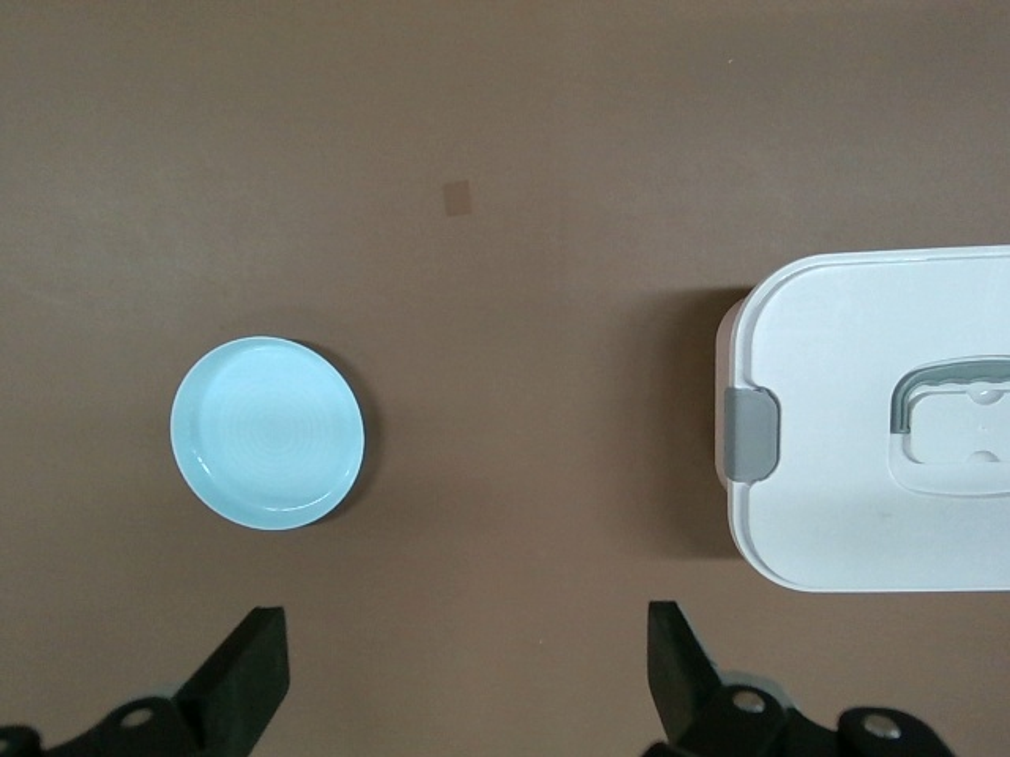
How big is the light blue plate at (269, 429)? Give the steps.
True size: about 18.4 cm
Edges: (171, 433), (363, 433)
Apparent size = 363 - 171 = 192 px
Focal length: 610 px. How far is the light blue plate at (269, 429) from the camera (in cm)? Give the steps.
Distance = focal length * true size / apparent size = 610 * 18.4 / 192 = 58.5 cm
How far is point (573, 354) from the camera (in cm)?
56.4
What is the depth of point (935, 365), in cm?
40.2
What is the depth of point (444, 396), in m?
0.58
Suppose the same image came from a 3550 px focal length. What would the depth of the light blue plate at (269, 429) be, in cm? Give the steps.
Distance = focal length * true size / apparent size = 3550 * 18.4 / 192 = 340.2 cm
